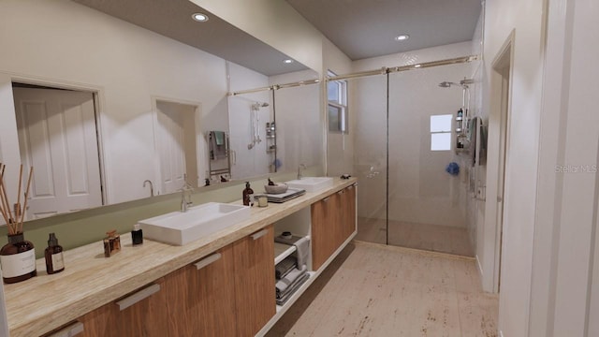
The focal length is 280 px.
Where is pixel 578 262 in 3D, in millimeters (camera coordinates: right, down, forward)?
(665, 224, 656)

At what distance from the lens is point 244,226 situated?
150 centimetres

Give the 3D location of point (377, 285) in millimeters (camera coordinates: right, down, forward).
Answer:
(741, 1114, 2615)

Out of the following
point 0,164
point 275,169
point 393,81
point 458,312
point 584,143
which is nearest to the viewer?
point 584,143

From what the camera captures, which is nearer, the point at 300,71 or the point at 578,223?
the point at 578,223

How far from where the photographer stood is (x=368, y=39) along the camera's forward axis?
12.4 ft

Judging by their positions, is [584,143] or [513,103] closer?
[584,143]

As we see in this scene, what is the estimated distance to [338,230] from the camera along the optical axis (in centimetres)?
285

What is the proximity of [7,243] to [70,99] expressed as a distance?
2.08 feet

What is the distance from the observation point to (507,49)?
182 cm

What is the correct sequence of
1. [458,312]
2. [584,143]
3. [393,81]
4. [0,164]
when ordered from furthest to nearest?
[393,81], [458,312], [0,164], [584,143]

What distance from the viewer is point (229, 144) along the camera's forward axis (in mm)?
2197

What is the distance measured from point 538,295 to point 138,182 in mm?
1817

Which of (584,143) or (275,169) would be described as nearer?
(584,143)

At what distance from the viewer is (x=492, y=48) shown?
2316 millimetres

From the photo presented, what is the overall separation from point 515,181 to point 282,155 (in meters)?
1.99

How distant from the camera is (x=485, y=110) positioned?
8.64 ft

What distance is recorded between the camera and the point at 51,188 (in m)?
1.21

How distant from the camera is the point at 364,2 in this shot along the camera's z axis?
2.86 meters

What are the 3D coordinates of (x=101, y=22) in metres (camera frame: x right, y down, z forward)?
(-0.96, -0.70, 1.34)

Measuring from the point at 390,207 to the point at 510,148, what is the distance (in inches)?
96.4

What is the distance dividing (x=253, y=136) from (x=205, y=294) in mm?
1524

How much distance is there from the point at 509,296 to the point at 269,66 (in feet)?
8.20
